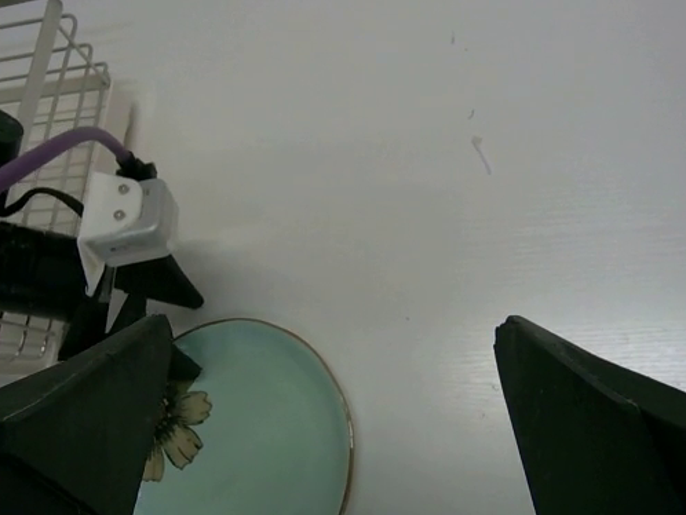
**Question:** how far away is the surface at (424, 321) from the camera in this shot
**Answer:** About 39 centimeters from the camera.

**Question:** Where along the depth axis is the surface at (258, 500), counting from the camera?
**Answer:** The depth is 39 centimeters.

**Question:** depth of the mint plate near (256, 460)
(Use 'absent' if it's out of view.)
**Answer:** Close to 40 centimeters.

